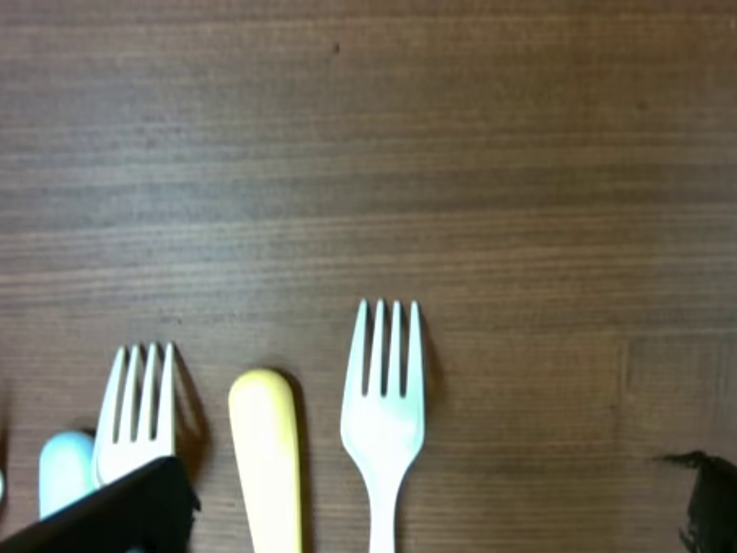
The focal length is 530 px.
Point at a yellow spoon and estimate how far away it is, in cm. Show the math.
Pixel: (260, 392)
Opposite edges: (242, 481), (299, 476)
Apparent span = √((299 − 242)² + (481 − 476)²) = 57 px
True span ≈ 2.0 cm
Depth = focal length × true span ÷ apparent span = 530 × 2.0 ÷ 57 = 18.6 cm
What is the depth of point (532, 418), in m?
0.188
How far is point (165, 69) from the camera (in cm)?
18.0
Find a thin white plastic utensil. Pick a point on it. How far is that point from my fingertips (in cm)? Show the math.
Where the fingertips would meet: pixel (438, 482), depth ≈ 9.5 cm
Thin white plastic utensil: pixel (383, 416), depth ≈ 18.0 cm
Forward = object depth − fingertip depth = 18.0 − 9.5 = 8.5 cm
Right of the fingertips ≈ -2.0 cm
Down from the fingertips ≈ 0.8 cm
Total distance = √(forward² + right² + down²) = √(8.5² + (-2.0)² + 0.8²) = 8.8 cm
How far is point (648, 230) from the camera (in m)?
0.185
